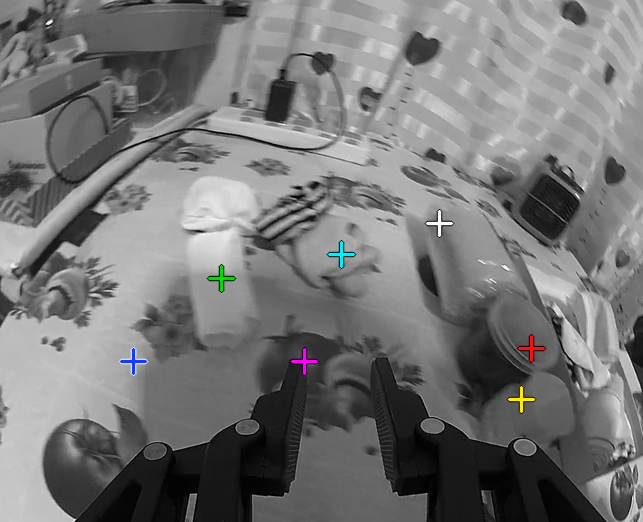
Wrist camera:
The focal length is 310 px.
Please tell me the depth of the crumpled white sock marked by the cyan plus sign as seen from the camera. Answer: The crumpled white sock marked by the cyan plus sign is at a depth of 22.5 cm.
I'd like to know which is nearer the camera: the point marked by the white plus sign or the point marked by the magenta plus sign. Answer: Between the point marked by the white plus sign and the point marked by the magenta plus sign, the one that comes first in depth is the point marked by the magenta plus sign.
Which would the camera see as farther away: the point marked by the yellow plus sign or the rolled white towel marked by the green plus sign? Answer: Checking the point marked by the yellow plus sign against the rolled white towel marked by the green plus sign, the farther from the camera turns out to be the rolled white towel marked by the green plus sign.
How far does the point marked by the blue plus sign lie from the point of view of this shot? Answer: In this image, the depth of the point marked by the blue plus sign is roughly 16.7 cm.
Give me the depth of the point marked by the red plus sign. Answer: Measured from the camera, the point marked by the red plus sign is 17.7 cm away.
